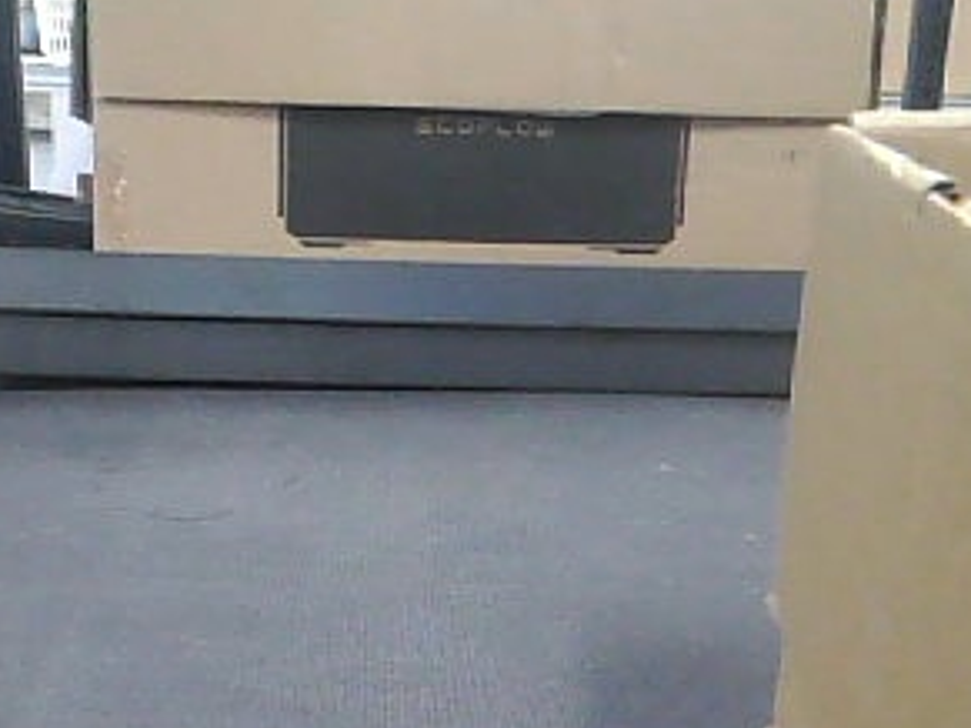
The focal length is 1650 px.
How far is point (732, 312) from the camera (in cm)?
96.8
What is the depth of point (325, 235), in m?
0.95
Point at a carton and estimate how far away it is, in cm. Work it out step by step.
Pixel: (342, 68)
Edges: (95, 76), (872, 76)
Span in pixels = 872 - 95 = 777 px
True span ≈ 44.1 cm
Distance = focal length × true span / span in pixels = 1650 × 44.1 / 777 = 93.6 cm
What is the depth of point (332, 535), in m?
0.74
